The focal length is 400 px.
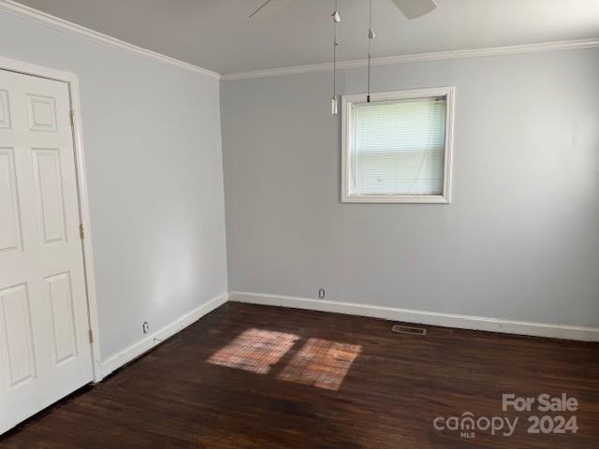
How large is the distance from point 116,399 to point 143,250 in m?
1.19

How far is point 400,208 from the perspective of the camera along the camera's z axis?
3904 mm

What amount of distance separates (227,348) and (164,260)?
99 cm

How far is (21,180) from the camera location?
2.43 meters

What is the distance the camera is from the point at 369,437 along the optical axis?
7.64 feet

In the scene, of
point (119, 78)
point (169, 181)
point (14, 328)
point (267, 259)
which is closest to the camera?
point (14, 328)

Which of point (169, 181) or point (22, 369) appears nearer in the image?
point (22, 369)

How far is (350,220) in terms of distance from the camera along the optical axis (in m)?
4.10

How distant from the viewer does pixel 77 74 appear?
9.10ft

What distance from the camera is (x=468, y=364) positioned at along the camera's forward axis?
3148 mm

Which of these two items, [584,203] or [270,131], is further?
[270,131]

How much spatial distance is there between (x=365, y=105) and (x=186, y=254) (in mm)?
2305

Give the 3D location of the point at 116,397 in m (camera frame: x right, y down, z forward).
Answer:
(-1.27, 1.20, 2.79)

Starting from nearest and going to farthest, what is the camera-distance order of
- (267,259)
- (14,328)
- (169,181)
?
(14,328), (169,181), (267,259)

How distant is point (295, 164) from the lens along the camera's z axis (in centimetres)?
424

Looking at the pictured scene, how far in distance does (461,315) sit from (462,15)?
2594 millimetres

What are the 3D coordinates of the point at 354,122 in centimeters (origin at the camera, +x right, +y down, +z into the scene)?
(54, -102, 399)

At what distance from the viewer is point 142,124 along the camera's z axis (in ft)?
11.1

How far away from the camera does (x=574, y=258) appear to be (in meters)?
3.46

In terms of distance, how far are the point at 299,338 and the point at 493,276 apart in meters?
1.87

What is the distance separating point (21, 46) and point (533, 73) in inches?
149

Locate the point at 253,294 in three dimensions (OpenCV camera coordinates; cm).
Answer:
(-53, 80, 461)

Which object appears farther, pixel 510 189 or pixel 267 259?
pixel 267 259
